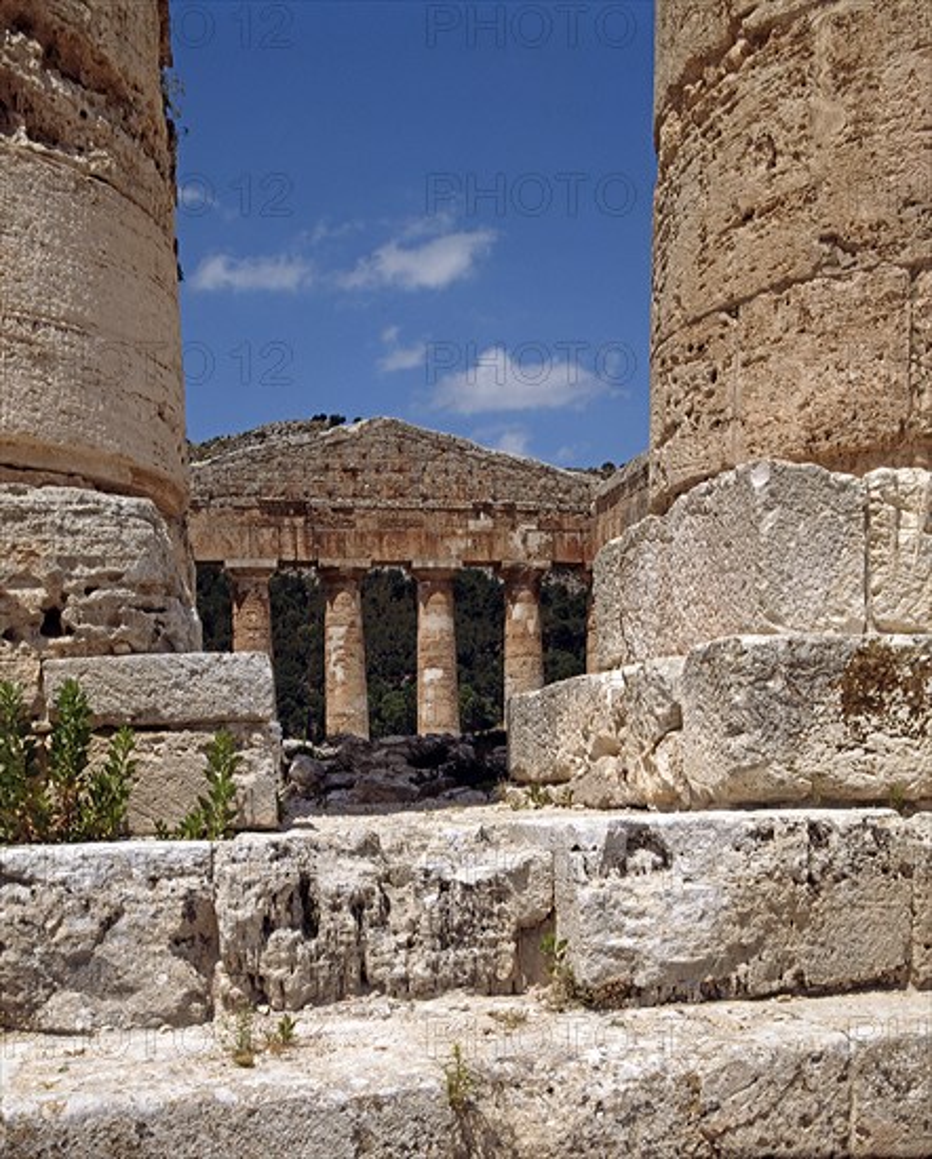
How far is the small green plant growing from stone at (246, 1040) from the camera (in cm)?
291.4
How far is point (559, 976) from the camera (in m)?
3.22
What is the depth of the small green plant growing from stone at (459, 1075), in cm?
280.1
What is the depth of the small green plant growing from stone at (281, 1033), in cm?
292.4
